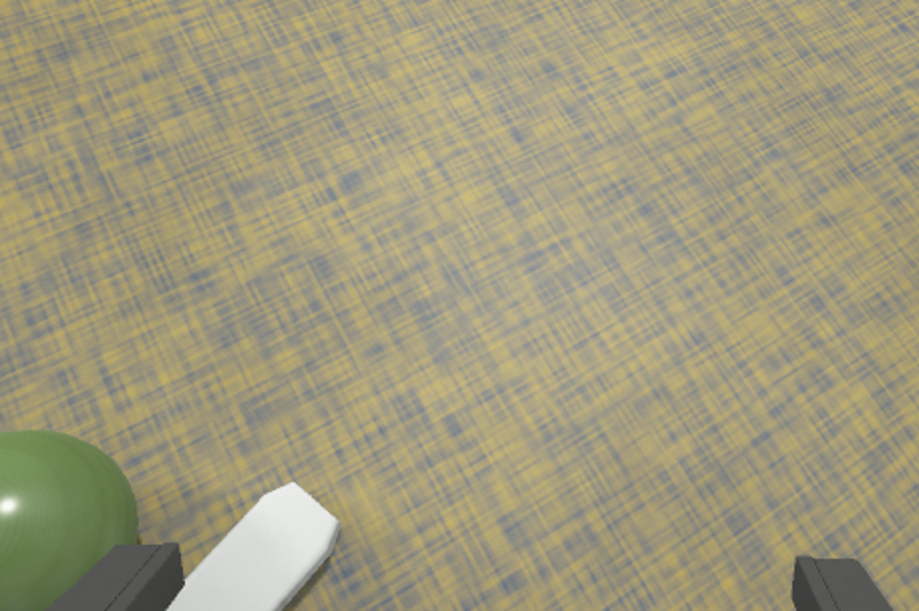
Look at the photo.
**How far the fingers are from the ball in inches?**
3.6 inches

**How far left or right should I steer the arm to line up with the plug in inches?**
2.3 inches left

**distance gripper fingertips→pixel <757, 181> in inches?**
6.4 inches

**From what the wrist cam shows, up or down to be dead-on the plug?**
down

